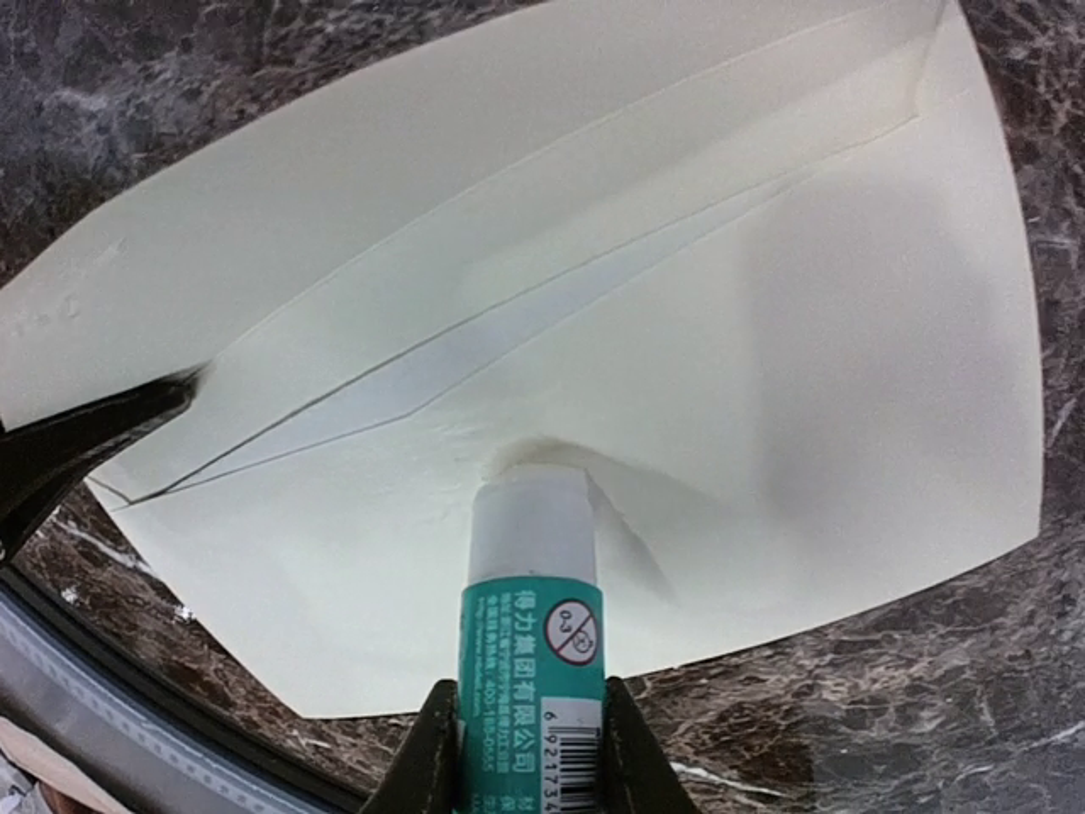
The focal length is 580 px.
**Question:** How wide does the small white cap at pixel <533, 529> measure in cm?
**Answer:** about 2.0 centimetres

**Question:** The teal glue stick at pixel <533, 682> — depth in cm?
**Answer:** about 7.4 centimetres

